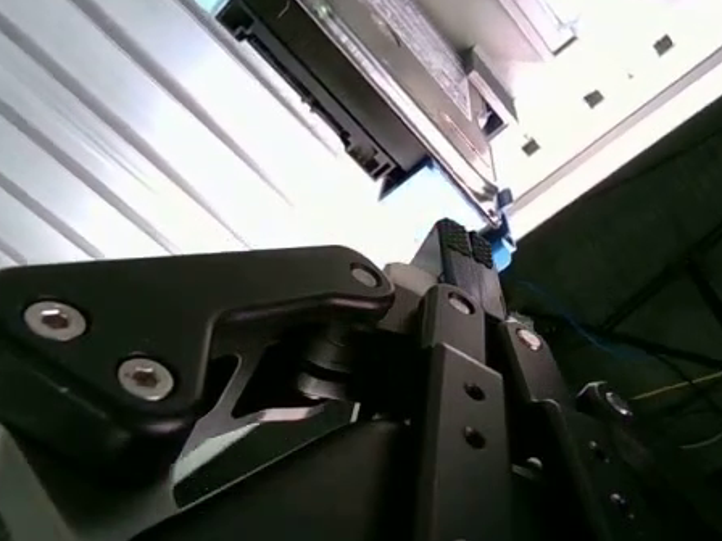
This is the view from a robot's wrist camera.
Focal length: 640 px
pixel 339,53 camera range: 17 cm
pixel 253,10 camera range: 17 cm
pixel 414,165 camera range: 19 cm
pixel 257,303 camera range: 10 cm
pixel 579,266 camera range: 130 cm
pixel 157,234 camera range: 39 cm
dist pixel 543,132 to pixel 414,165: 17 cm
